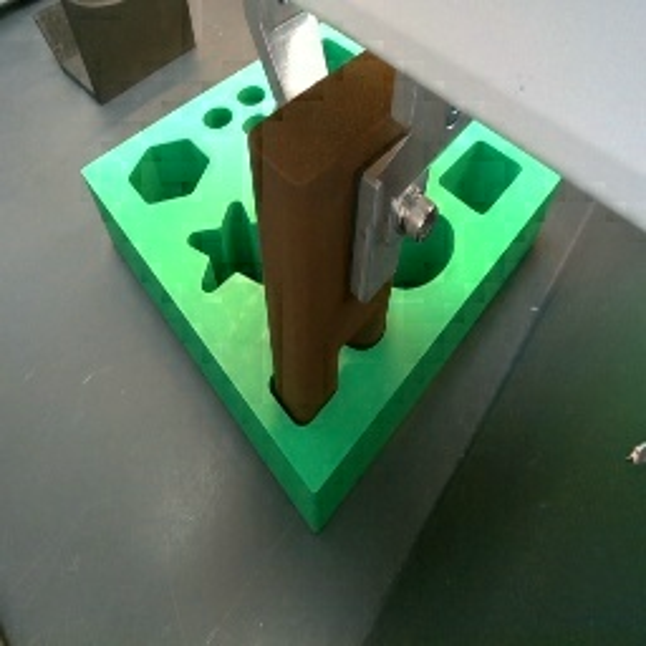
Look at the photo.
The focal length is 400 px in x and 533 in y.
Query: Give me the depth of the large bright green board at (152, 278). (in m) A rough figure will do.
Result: Approx. 0.23 m
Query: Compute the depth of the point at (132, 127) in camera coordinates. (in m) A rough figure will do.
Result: Approx. 0.37 m
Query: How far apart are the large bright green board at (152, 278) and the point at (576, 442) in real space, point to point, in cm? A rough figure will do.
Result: Approx. 25 cm
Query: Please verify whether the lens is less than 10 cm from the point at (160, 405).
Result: No
